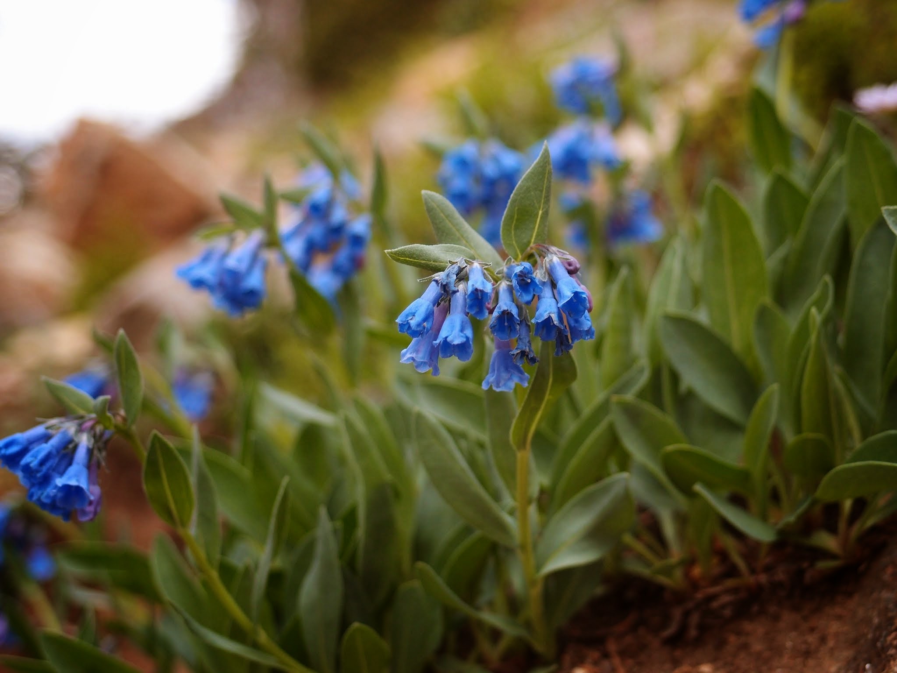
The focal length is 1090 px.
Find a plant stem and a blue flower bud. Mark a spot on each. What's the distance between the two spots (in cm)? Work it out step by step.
Plant stem: pixel (530, 558), depth ~ 31.0 cm
Blue flower bud: pixel (457, 331), depth ~ 25.6 cm
Offset in the image plane ~ 6.8 cm
Depth offset = 31.0 - 25.6 = 5.4 cm
Straight-line distance = sqrt(offset in the image plane**2 + depth offset**2) = sqrt(6.8**2 + 5.4**2) = 8.7 cm
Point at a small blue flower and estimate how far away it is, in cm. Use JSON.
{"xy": [587, 87], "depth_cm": 48.9}
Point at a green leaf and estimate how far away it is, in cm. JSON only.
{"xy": [731, 270], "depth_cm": 34.2}
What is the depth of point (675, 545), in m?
0.35
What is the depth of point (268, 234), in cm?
36.6
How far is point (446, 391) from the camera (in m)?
0.34
